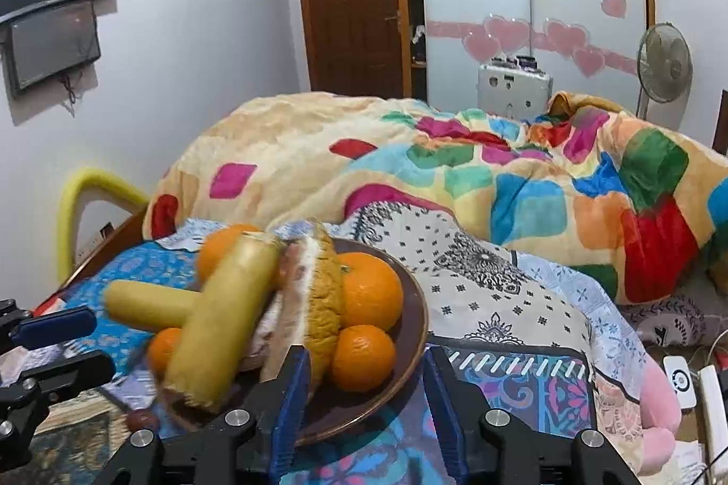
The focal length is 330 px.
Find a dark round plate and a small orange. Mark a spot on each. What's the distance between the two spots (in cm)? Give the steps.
Dark round plate: pixel (334, 410), depth ≈ 16.3 cm
Small orange: pixel (366, 355), depth ≈ 15.6 cm
Gap in the image plane ≈ 3.7 cm
Depth gap = 16.3 − 15.6 = 0.7 cm
Distance = √(gap in the image plane² + depth gap²) = √(3.7² + 0.7²) = 3.8 cm
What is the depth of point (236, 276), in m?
0.17
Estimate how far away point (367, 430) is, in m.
0.17
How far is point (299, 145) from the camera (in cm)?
58.8
